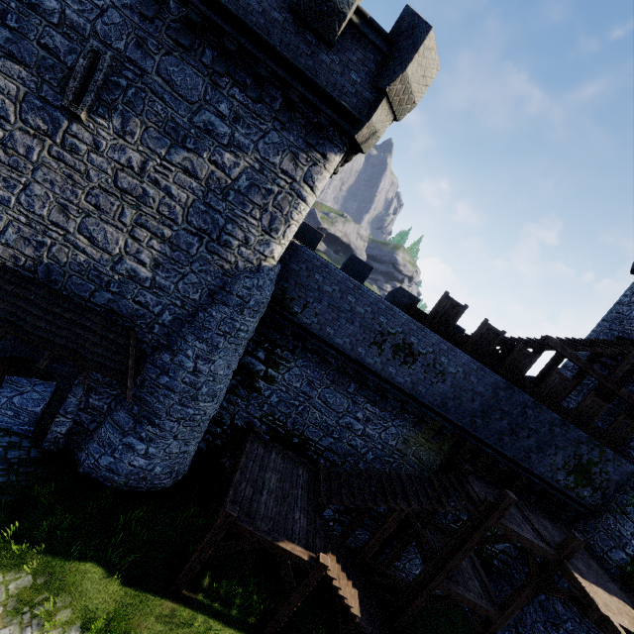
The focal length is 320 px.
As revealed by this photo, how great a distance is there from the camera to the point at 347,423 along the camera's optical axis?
45.3 feet

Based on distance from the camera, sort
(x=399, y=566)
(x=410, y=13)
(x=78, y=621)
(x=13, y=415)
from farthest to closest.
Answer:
1. (x=399, y=566)
2. (x=13, y=415)
3. (x=410, y=13)
4. (x=78, y=621)

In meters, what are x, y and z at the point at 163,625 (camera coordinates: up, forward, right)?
(-8.07, 8.29, -4.00)

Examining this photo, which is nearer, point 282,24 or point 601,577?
point 282,24

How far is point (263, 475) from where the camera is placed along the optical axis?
10.6 metres

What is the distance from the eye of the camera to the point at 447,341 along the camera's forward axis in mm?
13586

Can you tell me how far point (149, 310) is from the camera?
10.3 m

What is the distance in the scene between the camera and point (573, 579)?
406 inches

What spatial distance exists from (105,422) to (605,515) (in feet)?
67.8

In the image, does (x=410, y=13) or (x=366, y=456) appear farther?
(x=366, y=456)

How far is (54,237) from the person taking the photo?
30.4 feet

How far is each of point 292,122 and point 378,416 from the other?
11.5 m

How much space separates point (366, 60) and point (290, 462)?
13.2 metres

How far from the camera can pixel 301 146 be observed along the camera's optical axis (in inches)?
375

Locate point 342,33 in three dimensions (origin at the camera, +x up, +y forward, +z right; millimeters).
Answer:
(7547, 8430, 672)

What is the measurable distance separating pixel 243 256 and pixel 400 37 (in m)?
7.48

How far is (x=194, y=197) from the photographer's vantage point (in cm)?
950

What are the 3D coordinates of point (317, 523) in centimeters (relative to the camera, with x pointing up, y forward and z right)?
(-656, 1006, 2)

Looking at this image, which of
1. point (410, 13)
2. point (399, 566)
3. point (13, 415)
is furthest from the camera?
point (399, 566)

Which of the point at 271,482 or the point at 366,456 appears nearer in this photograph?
the point at 271,482

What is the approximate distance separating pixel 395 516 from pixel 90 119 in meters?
15.2

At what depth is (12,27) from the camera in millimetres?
7824

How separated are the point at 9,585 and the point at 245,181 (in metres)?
11.8
